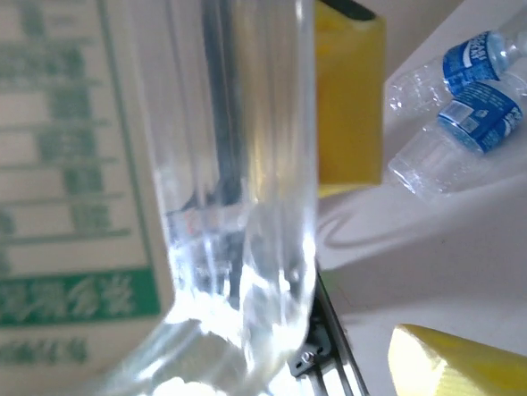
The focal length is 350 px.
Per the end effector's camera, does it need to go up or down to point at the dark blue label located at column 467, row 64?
Up.

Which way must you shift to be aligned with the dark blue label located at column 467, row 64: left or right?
Right.

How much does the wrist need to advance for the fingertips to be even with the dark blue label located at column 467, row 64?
13.6 inches.

